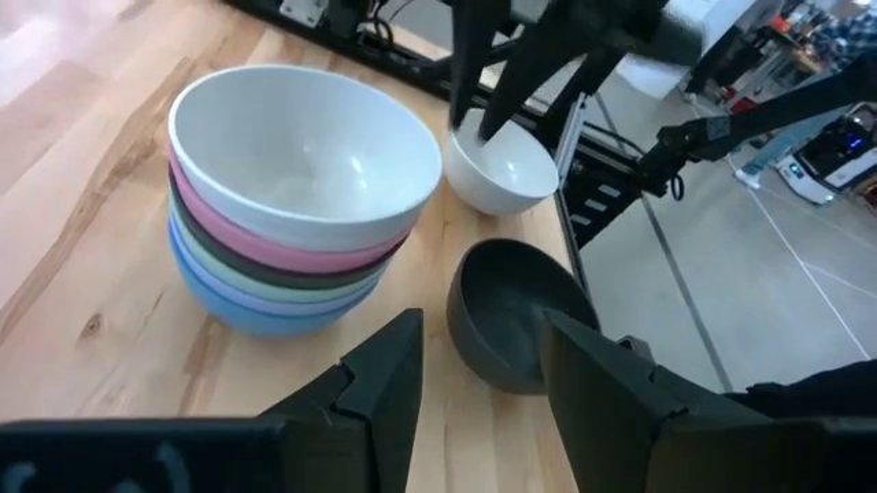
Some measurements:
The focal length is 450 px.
**Question:** In image terms, is the needed movement of the carried black bowl at column 513, row 282 to the left or to the right to align it with the gripper?
1) left
2) right
**Answer:** 1) left

**Question:** Which object is farther from the gripper's fingertips in 3D space, the pink bowl at column 309, row 262 or the blue bowl at column 254, row 322?
1) the pink bowl
2) the blue bowl
**Answer:** 2) the blue bowl

**Question:** Would you say the carried black bowl at column 513, row 282 is farther from the viewer than the pink bowl at column 309, row 262, or closer to the viewer?
1) closer
2) farther
**Answer:** 2) farther

